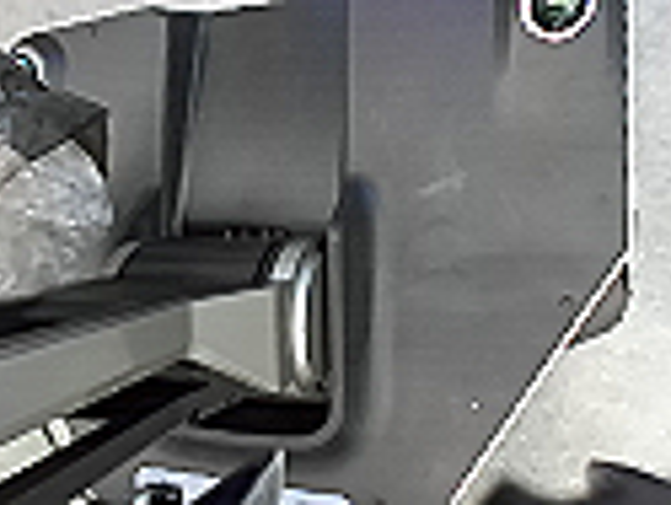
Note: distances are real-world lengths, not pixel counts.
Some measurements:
Can you measure pixel <56, 384> to pixel <8, 72>? Round it. Around 23 centimeters.
Could you work out the distance between pixel <61, 319> and pixel <233, 56>? Round it. That's roughly 37 centimeters.
In this picture, how far from the camera is pixel <56, 384>? Round it. Depth: 20 centimeters.
Camera distance of pixel <233, 56>? Round it. The depth is 51 centimeters.
I want to know how far pixel <61, 319> is from the camera. Round it. Its depth is about 22 centimeters.
